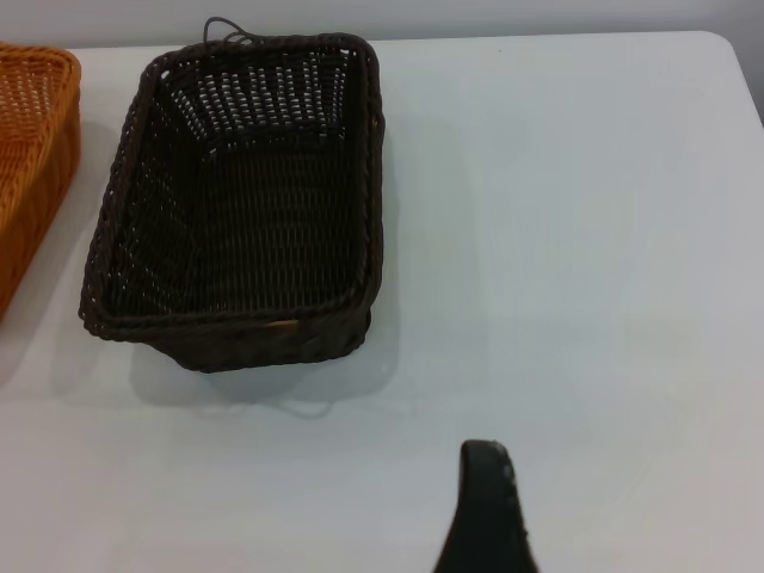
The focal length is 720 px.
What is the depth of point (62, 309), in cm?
57.0
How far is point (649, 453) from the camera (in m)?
0.484
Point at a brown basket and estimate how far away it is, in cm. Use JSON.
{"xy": [234, 257], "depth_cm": 58.1}
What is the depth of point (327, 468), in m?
0.490
